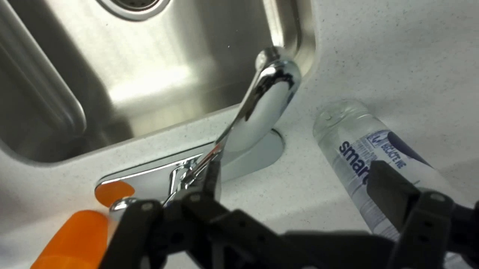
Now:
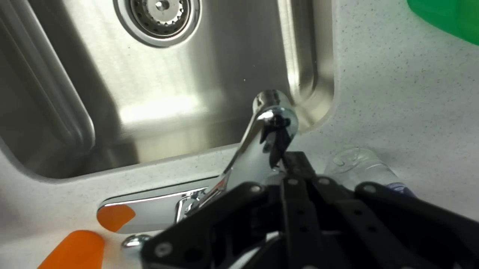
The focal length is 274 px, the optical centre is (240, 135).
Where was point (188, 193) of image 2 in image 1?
[180, 163]
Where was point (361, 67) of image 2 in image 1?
[339, 15]
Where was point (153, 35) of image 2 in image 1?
[131, 9]
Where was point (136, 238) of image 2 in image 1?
[123, 201]
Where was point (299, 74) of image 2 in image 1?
[282, 34]
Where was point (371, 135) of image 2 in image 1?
[357, 86]
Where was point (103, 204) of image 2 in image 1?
[99, 182]
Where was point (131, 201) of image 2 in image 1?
[126, 177]
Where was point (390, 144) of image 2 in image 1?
[378, 93]
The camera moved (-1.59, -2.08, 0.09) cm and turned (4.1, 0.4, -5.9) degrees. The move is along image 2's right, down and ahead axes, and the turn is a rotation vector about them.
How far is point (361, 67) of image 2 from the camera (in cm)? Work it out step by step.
In image 1: (339, 15)
Lens distortion: small
With the camera's turn undone = (339, 15) rotated by (-4.1, -0.4, 5.9) degrees = (345, 48)
Parallax in y = 48 - 67 = -19 px
Pixels from centre = 48 - 135 = -87 px
Depth = (focal length * move down - pixels from centre * move ahead) / parallax = (274 * (-2.08) - (-87) * 0.09) / (-19) = (-569.92 - (-7.83)) / (-19) = -562.09 / (-19) = 29.6 cm
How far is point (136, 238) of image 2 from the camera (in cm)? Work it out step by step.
In image 1: (123, 201)
Lens distortion: small
With the camera's turn undone = (123, 201) rotated by (-4.1, -0.4, 5.9) degrees = (111, 209)
Parallax in y = 209 - 238 = -29 px
Pixels from centre = 209 - 135 = 74 px
Depth = (focal length * move down - pixels from centre * move ahead) / parallax = (274 * (-2.08) - 74 * 0.09) / (-29) = (-569.92 - 6.66) / (-29) = -576.58 / (-29) = 19.9 cm
